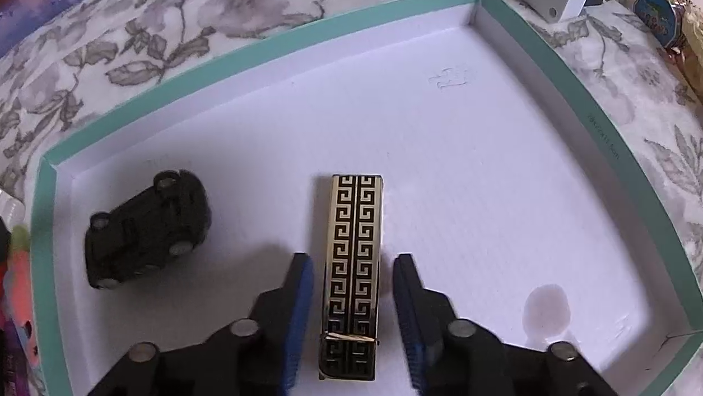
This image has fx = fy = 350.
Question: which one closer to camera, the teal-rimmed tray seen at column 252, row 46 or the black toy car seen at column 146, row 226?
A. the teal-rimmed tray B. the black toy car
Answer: B.

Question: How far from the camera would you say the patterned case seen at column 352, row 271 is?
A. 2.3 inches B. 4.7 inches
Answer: B.

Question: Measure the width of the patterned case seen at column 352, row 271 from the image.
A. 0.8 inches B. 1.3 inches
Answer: A.

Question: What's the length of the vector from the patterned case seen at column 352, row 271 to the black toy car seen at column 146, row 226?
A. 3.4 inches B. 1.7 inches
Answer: A.

